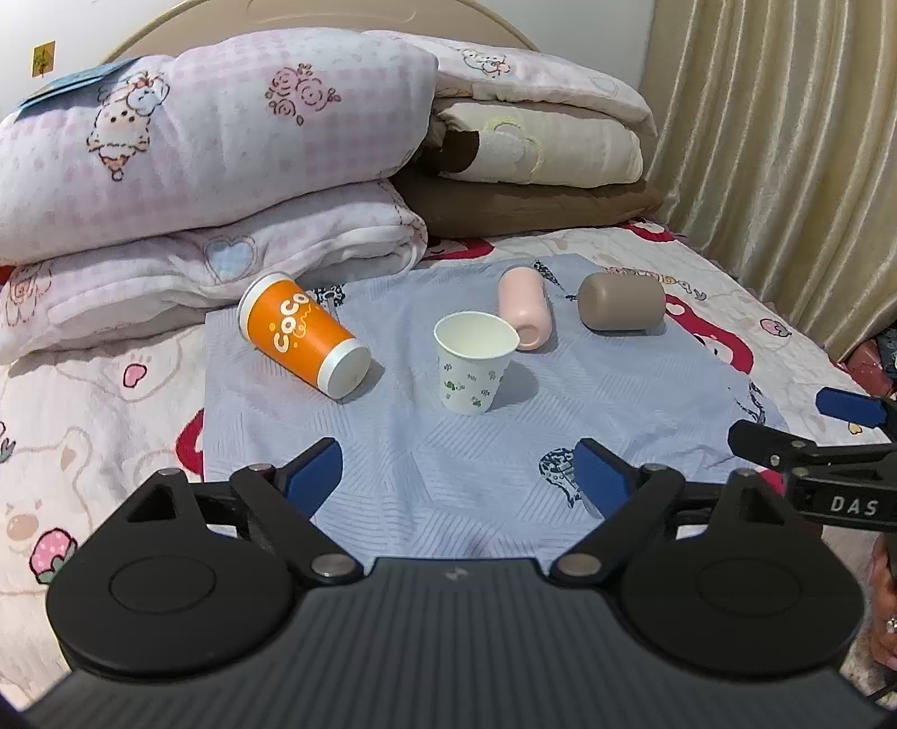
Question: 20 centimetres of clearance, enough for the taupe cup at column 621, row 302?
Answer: yes

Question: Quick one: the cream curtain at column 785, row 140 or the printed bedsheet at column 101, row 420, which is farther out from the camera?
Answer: the cream curtain

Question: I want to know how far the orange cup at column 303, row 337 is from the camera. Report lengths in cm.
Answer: about 37.3 centimetres

